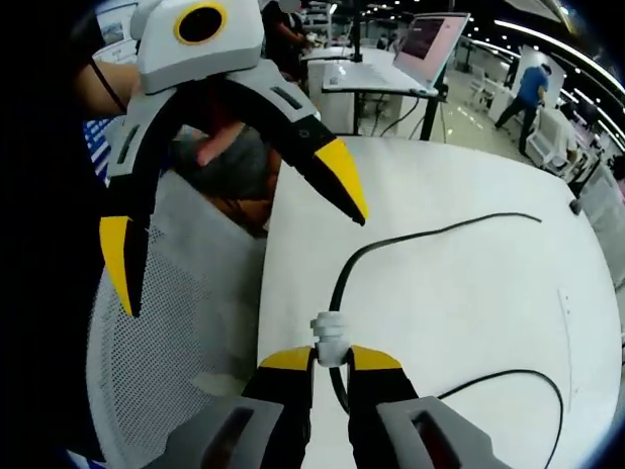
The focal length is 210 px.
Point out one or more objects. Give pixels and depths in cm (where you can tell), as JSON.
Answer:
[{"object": "gland", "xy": [329, 332], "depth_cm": 11.3}, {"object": "cable", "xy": [393, 240]}, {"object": "mesh chair", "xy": [163, 327]}]

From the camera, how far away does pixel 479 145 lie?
1.877 meters

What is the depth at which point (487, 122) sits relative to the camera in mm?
2324

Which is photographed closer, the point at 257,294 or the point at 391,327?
the point at 391,327

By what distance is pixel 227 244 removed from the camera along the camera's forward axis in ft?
0.981

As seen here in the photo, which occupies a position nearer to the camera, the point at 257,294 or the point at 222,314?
the point at 222,314

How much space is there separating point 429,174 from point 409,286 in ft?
0.890

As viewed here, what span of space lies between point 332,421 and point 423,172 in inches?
18.63

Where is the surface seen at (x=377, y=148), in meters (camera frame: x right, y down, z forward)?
(0.151, -0.206, 0.460)

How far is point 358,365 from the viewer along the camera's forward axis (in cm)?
8.0

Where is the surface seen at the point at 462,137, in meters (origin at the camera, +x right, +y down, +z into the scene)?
(1.817, -1.220, 1.954)

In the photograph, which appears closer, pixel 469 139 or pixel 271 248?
pixel 271 248

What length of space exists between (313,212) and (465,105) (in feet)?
14.372

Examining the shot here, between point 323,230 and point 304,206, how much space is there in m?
0.061

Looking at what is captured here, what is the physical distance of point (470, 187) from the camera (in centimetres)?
37.6

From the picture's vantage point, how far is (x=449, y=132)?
6.590 ft

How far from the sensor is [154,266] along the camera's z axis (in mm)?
193

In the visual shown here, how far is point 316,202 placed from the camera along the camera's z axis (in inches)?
14.49
